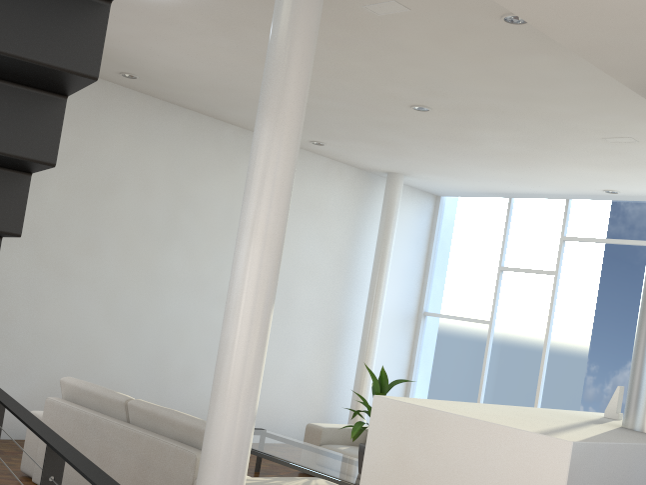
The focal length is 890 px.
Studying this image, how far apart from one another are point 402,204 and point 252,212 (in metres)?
5.63

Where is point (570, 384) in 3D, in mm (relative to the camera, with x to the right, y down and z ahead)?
(2028, 1169, 7401)

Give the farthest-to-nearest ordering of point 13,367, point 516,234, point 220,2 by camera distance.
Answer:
point 516,234
point 13,367
point 220,2

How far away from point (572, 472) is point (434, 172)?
4.90m

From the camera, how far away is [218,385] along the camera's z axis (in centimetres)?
262

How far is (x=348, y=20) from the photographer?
400 cm

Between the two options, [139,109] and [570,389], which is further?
[570,389]

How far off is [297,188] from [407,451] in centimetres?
439

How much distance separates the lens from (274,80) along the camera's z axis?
8.81ft

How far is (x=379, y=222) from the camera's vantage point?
7690 millimetres

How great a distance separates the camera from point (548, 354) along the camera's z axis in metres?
7.58

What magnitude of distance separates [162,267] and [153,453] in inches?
102

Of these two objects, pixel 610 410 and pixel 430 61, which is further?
pixel 430 61

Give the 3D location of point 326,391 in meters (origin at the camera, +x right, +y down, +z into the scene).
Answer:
(0.03, 1.28, 7.60)

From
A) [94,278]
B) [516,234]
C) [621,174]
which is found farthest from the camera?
[516,234]

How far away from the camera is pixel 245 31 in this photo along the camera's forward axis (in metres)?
4.37

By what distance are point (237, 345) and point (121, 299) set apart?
141 inches

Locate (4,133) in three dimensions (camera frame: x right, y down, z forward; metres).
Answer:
(-0.72, -0.25, 1.97)

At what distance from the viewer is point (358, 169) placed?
773cm

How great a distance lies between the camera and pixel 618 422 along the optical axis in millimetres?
3881

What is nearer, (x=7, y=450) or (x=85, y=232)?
(x=7, y=450)

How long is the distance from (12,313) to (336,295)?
9.91 feet

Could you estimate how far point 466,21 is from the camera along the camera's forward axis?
381cm
